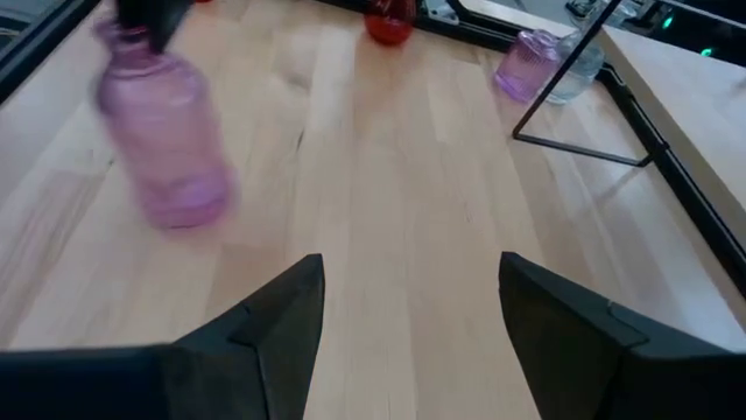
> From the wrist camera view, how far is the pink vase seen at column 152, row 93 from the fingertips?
~17 centimetres.
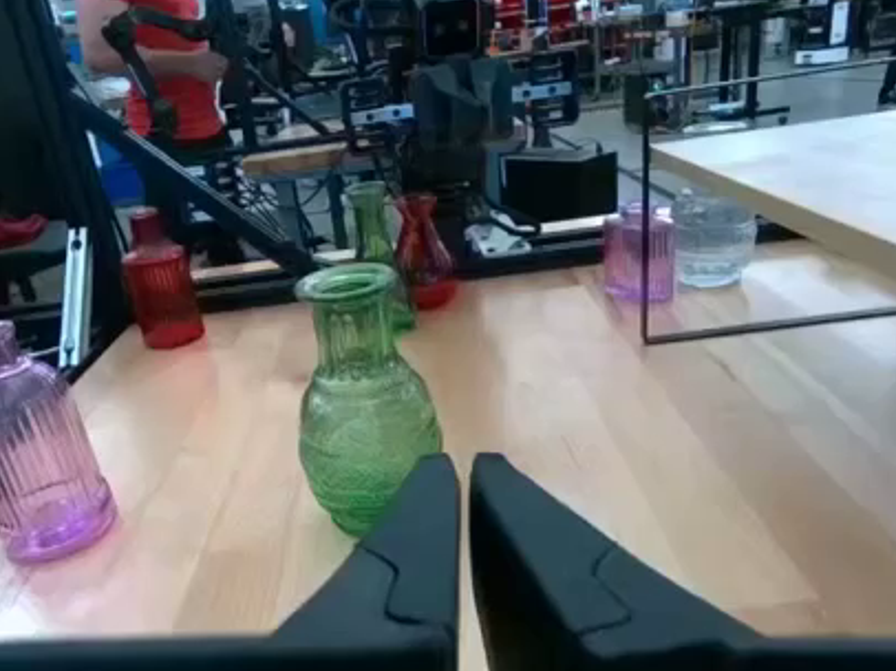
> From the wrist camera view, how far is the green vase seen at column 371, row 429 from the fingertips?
~22 centimetres.
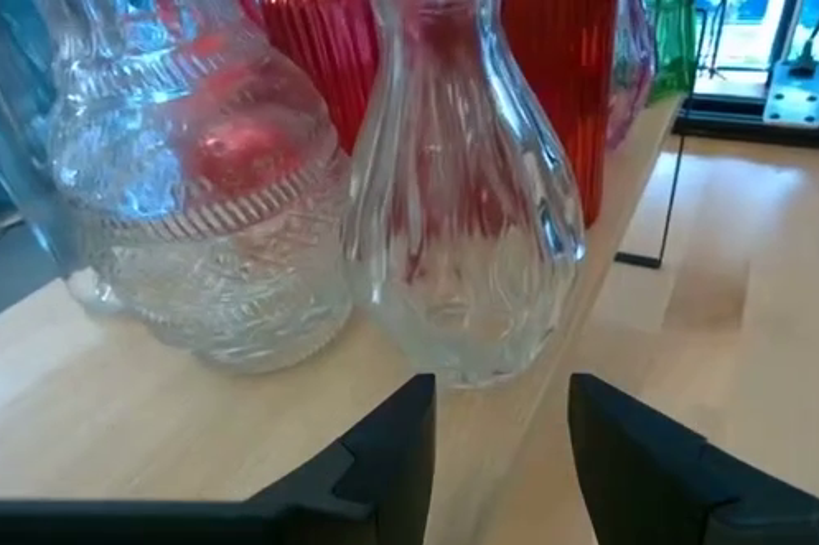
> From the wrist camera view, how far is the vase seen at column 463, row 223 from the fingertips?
~4 centimetres.
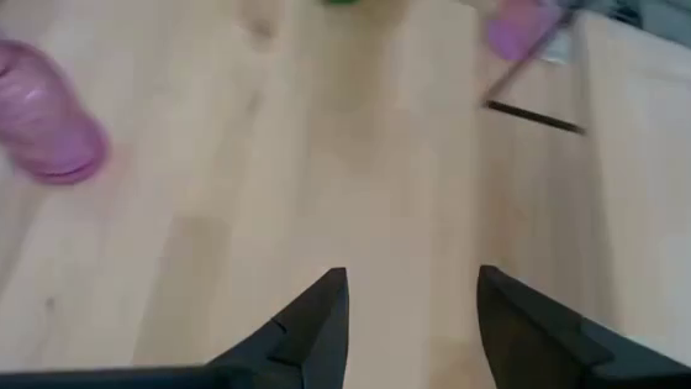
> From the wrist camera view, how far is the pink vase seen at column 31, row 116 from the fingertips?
~28 centimetres.
